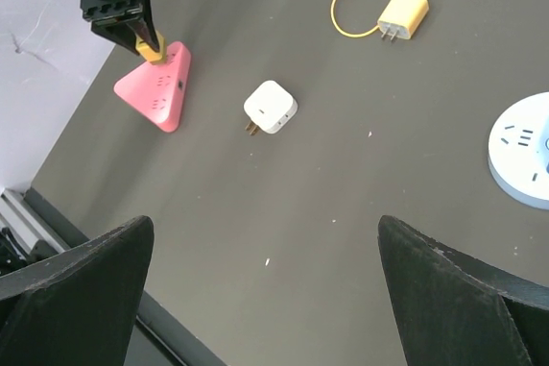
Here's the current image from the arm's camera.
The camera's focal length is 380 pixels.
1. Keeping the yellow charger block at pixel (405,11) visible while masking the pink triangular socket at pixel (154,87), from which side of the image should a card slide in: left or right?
left
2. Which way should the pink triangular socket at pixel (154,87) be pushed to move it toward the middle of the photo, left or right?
right
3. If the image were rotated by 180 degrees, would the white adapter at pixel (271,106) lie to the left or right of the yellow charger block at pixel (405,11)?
right
